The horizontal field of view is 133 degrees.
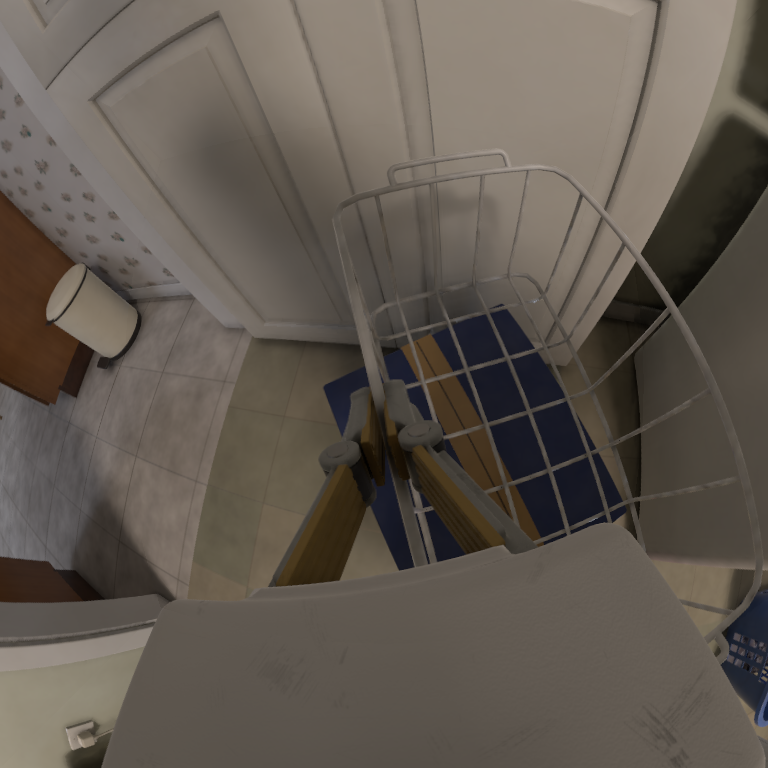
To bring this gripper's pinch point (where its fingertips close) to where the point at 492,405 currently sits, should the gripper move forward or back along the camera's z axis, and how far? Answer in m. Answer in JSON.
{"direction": "forward", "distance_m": 0.245}

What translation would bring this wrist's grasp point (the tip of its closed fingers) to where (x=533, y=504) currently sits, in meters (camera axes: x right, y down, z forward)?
(0.184, 0.131, 0.188)

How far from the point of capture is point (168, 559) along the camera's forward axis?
28.32 inches

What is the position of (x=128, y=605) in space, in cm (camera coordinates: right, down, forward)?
(-65.8, 57.1, 53.1)

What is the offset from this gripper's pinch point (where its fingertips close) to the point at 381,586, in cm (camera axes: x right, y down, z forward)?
(0.0, 2.0, -12.0)

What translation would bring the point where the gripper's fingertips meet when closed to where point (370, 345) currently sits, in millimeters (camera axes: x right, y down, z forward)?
(-7, -37, 1)

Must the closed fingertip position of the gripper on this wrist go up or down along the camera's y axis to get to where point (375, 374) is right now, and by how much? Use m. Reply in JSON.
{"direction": "up", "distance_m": 0.022}

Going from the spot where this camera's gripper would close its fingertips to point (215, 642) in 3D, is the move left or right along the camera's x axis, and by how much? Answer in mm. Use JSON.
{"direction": "left", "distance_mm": 29}

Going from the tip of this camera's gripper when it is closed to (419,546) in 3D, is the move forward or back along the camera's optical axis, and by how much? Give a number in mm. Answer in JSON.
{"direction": "back", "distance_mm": 42}

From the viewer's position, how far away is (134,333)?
105.7cm

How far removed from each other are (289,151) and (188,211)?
24.9 cm

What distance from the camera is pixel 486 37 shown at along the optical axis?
174 millimetres

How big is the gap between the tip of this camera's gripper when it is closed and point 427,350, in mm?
303

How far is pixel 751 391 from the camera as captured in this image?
0.876 feet

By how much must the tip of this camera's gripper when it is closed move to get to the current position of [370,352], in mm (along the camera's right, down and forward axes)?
(-7, -33, -2)

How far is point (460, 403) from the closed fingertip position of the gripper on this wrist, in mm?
273

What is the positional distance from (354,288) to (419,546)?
0.142 m

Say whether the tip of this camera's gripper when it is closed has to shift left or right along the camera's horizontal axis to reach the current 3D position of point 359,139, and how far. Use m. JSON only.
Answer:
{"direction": "left", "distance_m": 0.029}

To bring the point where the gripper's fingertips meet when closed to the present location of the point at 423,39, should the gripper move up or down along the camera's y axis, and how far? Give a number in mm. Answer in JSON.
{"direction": "up", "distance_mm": 346}
